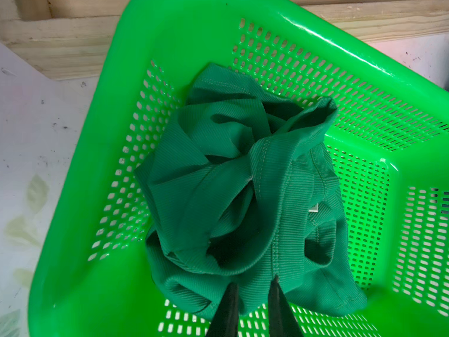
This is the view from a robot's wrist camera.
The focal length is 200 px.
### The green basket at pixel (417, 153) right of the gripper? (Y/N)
Y

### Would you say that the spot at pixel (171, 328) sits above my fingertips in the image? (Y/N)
N

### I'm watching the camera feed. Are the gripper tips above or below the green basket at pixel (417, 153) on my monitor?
below

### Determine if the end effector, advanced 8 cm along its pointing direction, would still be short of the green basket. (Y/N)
Y

